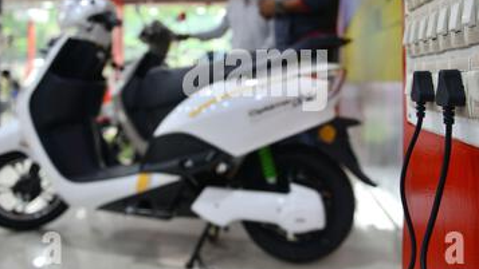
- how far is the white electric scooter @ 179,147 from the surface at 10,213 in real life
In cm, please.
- 111.1 centimeters
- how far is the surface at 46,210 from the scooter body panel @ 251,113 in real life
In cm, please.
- 136.4 centimeters
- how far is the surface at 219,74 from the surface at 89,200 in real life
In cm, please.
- 90.9 centimeters
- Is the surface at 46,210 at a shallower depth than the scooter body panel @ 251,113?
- no
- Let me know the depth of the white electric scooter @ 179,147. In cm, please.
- 234.6 centimeters
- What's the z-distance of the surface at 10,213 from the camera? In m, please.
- 2.658 meters
